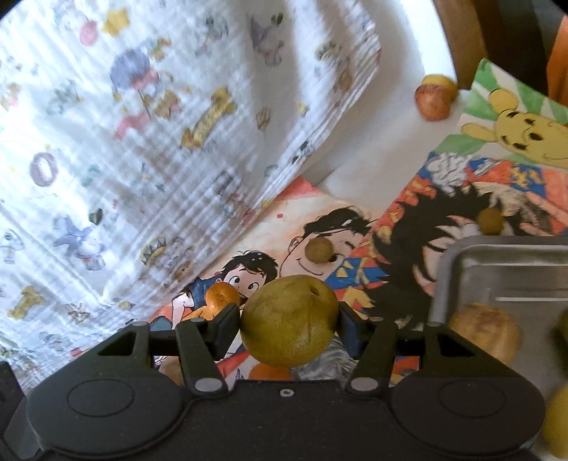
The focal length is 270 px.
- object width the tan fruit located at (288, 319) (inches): 1.8
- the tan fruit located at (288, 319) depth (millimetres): 114
